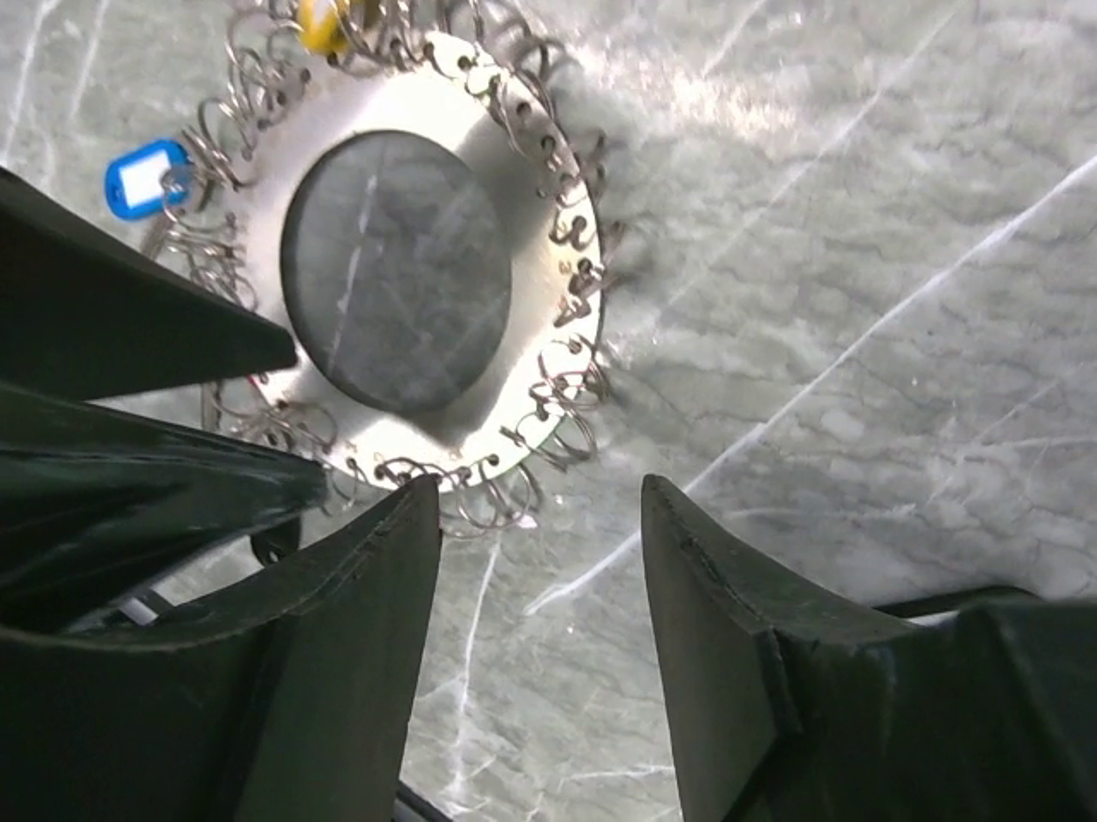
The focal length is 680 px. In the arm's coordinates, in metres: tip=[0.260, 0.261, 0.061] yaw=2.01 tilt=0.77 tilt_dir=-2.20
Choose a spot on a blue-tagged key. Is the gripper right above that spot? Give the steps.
Blue-tagged key: at (134, 175)
Going straight down, the gripper lands at: (618, 438)
Gap right in the picture ≈ -0.183 m
Gap up in the picture ≈ 0.081 m
Picture right, in the arm's axes = (cos(yaw), sin(yaw)) = (cos(2.01), sin(2.01)) = (-0.425, 0.905)
Picture up, in the arm's axes = (-sin(yaw), cos(yaw)) = (-0.905, -0.425)
Move = gap right × picture right + gap up × picture up = -0.183 × (-0.425, 0.905) + 0.081 × (-0.905, -0.425) = (0.004, -0.200) m
Goal = tip + move = (0.260, 0.261) + (0.004, -0.200) = (0.264, 0.061) m
Length of the move = √(0.004² + (-0.200)²) = 0.200 m
Lined up (within 0.02 m)? 0.200 ≥ 0.02, so no
